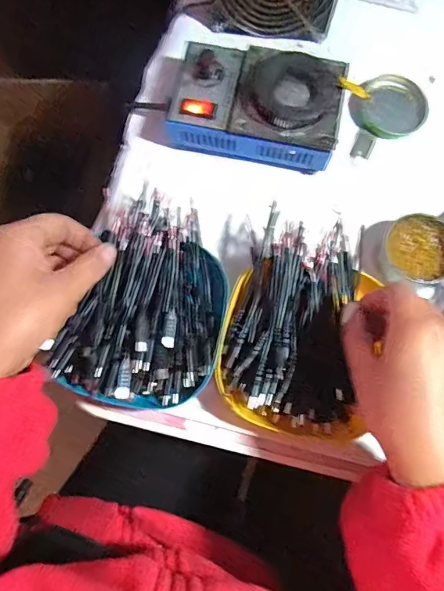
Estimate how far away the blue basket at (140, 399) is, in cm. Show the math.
Endpoints: (59, 384), (217, 259)
True size ~ 16.5 cm
Size in the image = sqrt((217 - 59)**2 + (384 - 259)**2) = 201 px
Focal length ~ 430 px
Depth = focal length * true size / size in the image = 430 * 16.5 / 201 = 35.3 cm
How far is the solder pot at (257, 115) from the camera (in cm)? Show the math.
Endpoints: (174, 88), (340, 120)
True size ~ 15.6 cm
Size in the image = sqrt((340 - 174)**2 + (120 - 88)**2) = 169 px
Depth = focal length * true size / size in the image = 430 * 15.6 / 169 = 39.7 cm
